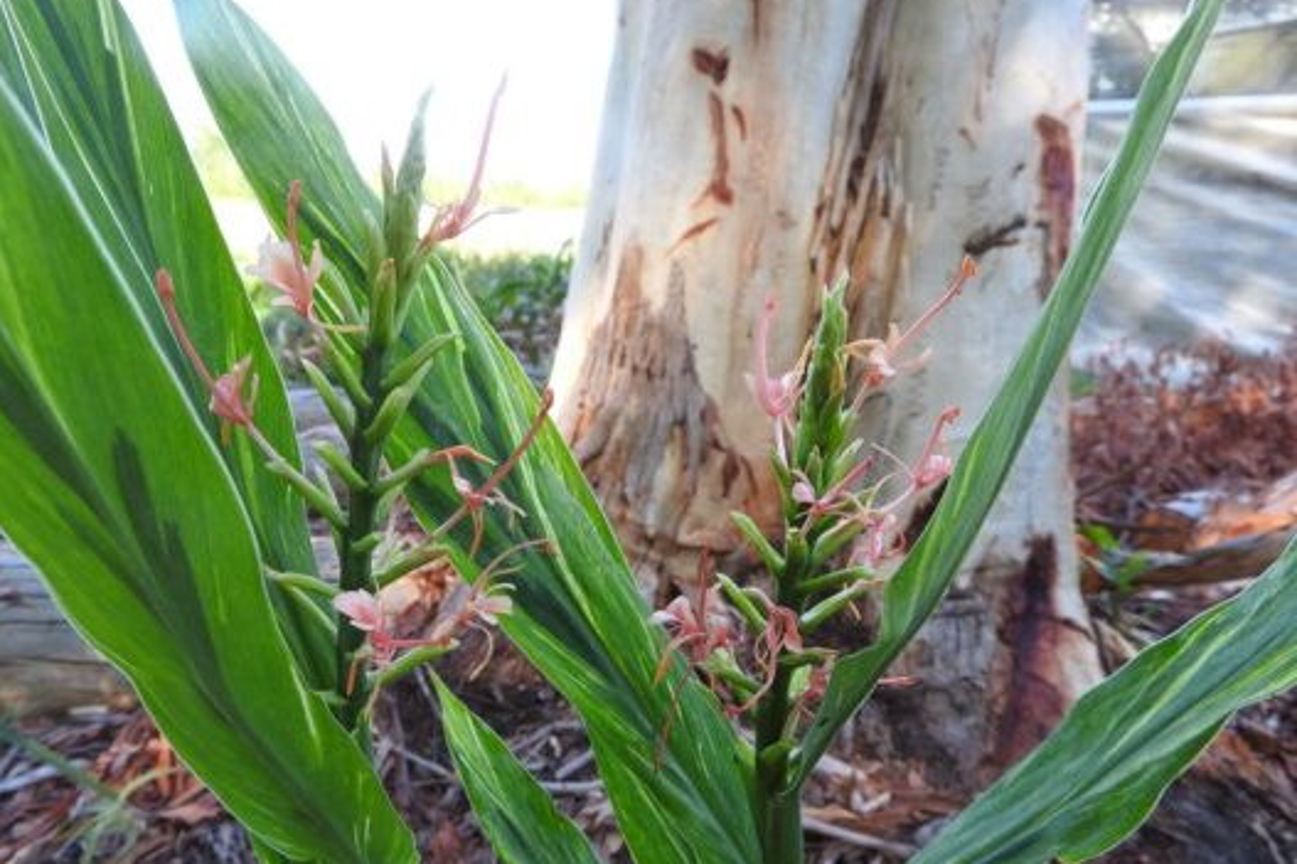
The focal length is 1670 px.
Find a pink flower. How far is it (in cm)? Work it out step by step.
Pixel: (222, 385)
Endpoints: (156, 276), (259, 441)
Size in the image = √((259 − 156)² + (441 − 276)²) = 195 px
Real size ≈ 6.5 cm
Depth = focal length × real size / size in the image = 1670 × 6.5 / 195 = 55.7 cm
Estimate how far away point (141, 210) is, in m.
0.620
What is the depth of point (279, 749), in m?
0.555
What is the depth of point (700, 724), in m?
0.671
